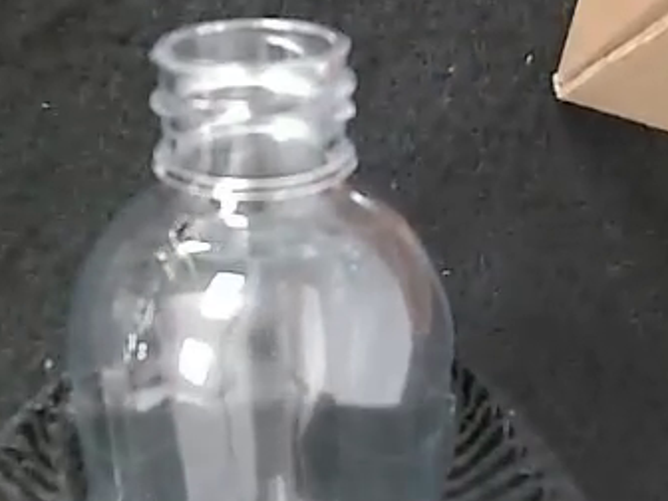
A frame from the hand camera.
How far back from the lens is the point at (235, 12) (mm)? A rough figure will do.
154 mm
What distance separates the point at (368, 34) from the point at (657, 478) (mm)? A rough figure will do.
89 mm
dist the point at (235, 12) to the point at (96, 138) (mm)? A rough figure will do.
32 mm
